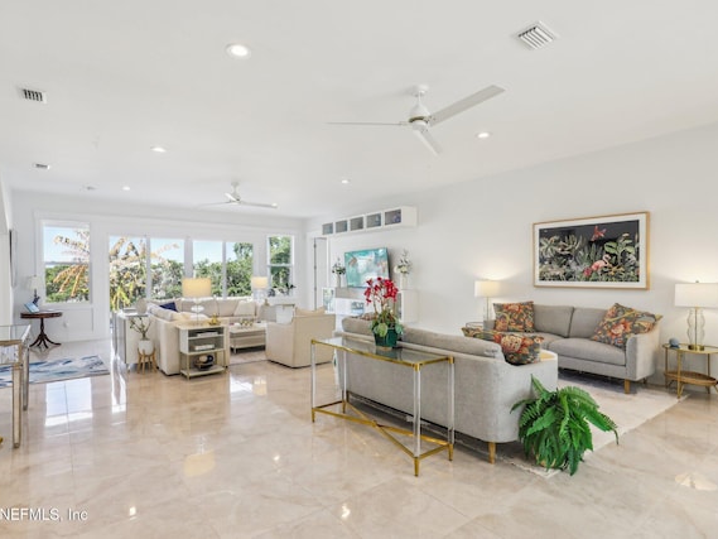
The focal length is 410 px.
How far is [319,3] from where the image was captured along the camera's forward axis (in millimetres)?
2266

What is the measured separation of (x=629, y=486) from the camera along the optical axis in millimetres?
2482

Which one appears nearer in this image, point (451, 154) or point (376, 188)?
point (451, 154)

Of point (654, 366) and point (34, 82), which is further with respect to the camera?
point (654, 366)

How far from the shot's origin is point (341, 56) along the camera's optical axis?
2.80 metres

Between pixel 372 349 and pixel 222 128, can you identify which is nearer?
pixel 372 349

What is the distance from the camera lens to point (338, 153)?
5.06 meters

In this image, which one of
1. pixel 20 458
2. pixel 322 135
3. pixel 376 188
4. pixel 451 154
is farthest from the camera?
pixel 376 188

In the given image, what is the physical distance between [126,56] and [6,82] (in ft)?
3.86

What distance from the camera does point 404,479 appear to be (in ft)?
8.39

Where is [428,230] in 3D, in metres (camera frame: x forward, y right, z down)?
(7.34, 1.24, -0.70)

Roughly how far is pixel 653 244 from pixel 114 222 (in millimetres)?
8988

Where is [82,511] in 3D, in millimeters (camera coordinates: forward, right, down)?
(2197, -1505, 1318)

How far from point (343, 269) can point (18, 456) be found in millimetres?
6703

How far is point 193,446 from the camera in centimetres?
303

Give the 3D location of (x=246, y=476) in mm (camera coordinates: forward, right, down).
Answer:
(2584, -715, 1315)

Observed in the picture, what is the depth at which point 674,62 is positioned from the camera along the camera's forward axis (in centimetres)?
296

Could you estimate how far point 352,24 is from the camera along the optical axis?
2.46 m

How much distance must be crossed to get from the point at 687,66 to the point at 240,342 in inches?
244

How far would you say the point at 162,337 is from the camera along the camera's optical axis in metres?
5.24

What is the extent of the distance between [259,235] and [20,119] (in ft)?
20.9

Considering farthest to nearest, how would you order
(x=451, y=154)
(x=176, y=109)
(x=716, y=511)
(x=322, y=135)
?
1. (x=451, y=154)
2. (x=322, y=135)
3. (x=176, y=109)
4. (x=716, y=511)

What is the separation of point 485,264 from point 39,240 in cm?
791
